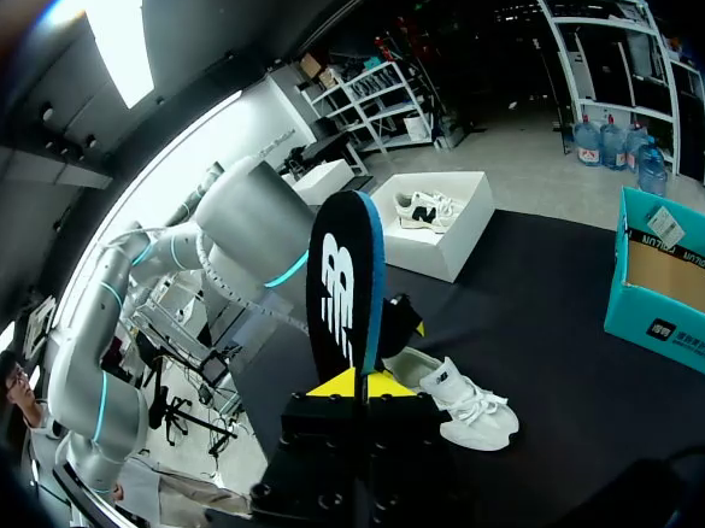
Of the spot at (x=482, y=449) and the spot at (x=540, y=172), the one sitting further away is the spot at (x=540, y=172).
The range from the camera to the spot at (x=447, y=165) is 8.7 feet.
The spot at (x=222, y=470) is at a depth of 4.4 feet.
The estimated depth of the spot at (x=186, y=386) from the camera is 8.1 feet.
